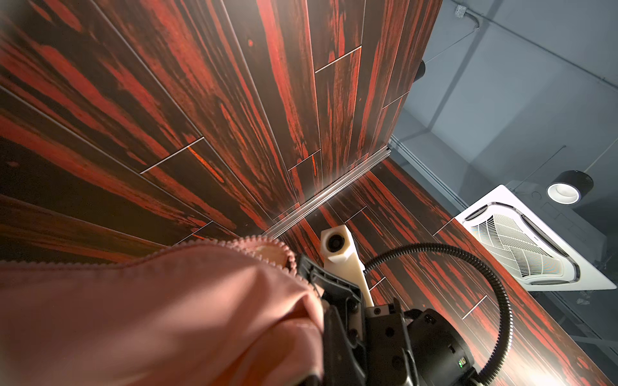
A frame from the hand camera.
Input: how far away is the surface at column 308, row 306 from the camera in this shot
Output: Seen from the camera, the surface at column 308, row 306 lies at a depth of 8.6 centimetres.
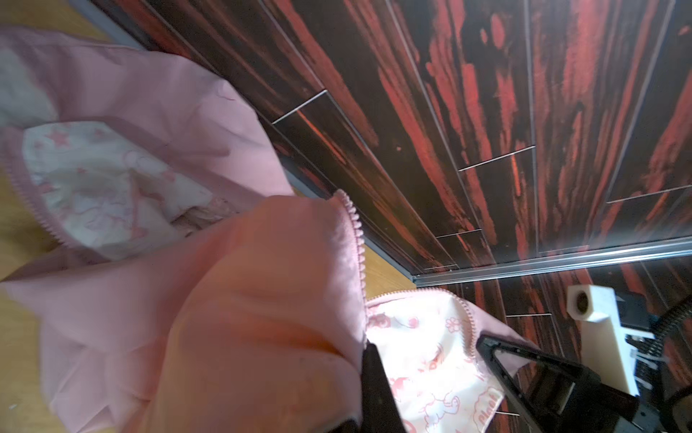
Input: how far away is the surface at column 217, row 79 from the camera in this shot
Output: Seen from the camera, the surface at column 217, row 79 lies at a depth of 31.5 centimetres.
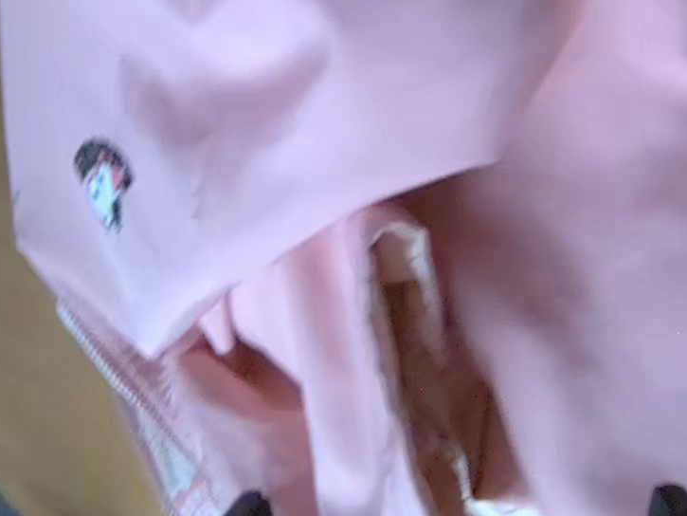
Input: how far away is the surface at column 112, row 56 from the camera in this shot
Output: Seen from the camera, the surface at column 112, row 56 lies at a depth of 24.8 centimetres.
